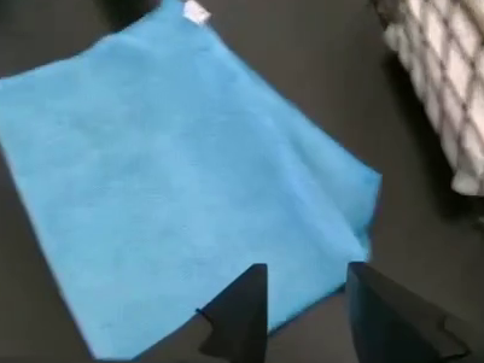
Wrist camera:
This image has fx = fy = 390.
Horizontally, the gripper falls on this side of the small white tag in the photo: right
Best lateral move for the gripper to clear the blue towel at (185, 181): right.
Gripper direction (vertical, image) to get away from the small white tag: down.
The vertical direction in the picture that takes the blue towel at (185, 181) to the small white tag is up.
